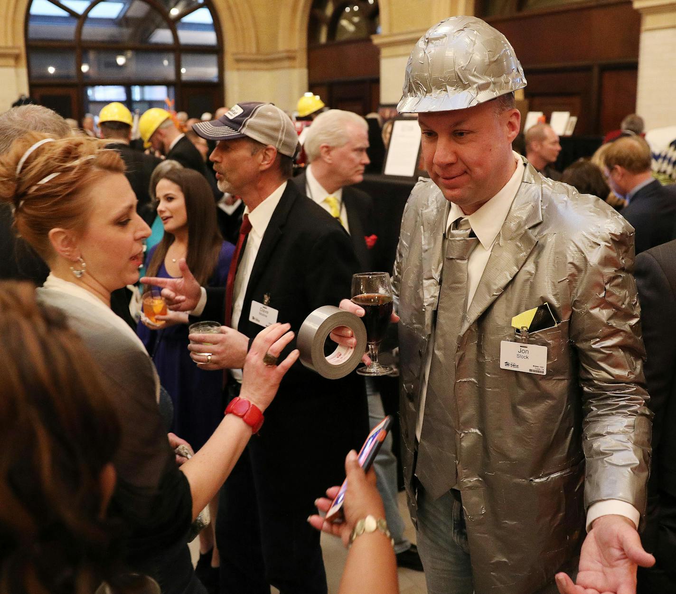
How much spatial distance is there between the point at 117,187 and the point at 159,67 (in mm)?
13715

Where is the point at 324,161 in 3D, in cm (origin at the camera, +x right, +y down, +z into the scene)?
(-7, -73, 372)

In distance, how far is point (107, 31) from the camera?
44.5ft

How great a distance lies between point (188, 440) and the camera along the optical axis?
9.97 ft

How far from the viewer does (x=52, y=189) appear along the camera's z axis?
149 cm

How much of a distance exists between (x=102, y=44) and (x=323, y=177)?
1154 cm

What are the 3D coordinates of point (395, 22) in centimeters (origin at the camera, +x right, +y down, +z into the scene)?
(89, -424, 1070)

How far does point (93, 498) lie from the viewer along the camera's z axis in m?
0.84

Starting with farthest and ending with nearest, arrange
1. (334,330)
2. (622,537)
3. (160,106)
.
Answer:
(160,106)
(334,330)
(622,537)

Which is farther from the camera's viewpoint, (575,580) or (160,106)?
(160,106)

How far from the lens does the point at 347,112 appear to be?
4000 mm

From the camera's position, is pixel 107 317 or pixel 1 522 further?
pixel 107 317

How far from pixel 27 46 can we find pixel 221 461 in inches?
528

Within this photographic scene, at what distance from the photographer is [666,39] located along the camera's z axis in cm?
735

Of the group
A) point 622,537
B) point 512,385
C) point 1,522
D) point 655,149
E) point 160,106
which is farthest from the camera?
point 160,106

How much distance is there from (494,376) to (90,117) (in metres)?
11.2

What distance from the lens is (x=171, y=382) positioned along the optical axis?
301cm

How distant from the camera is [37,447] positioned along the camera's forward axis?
30.6 inches

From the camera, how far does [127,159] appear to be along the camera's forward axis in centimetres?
450

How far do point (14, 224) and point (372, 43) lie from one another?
1153 cm

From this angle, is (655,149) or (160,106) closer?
(655,149)

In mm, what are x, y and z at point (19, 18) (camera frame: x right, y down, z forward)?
(-5679, -4959, 12328)

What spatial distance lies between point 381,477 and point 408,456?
1510 millimetres
